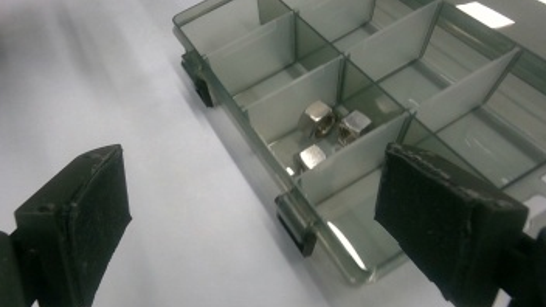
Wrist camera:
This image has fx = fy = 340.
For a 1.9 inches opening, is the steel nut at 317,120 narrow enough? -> Yes
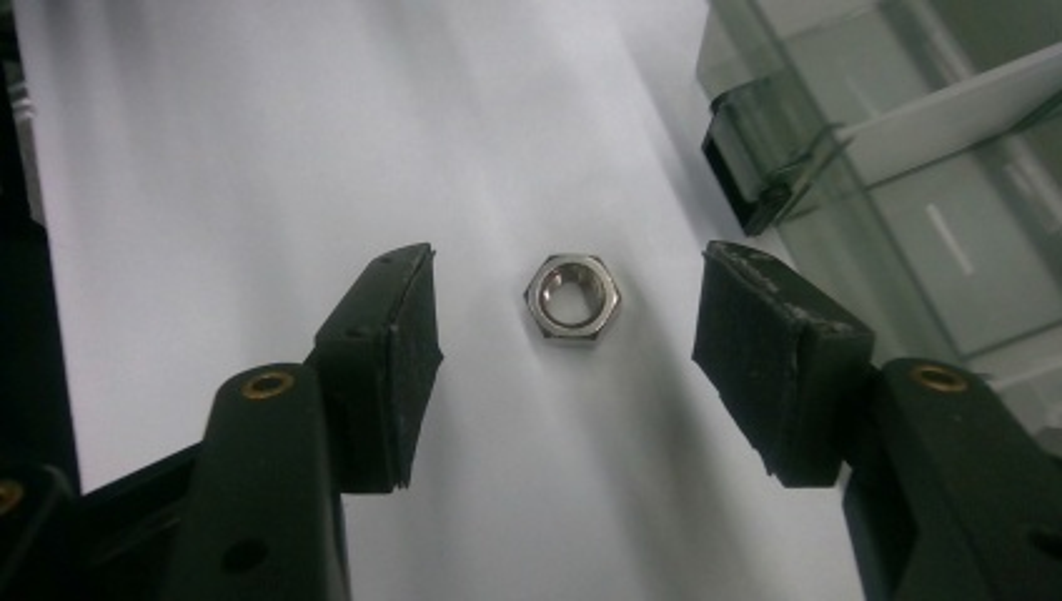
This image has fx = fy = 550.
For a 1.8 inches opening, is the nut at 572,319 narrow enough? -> Yes
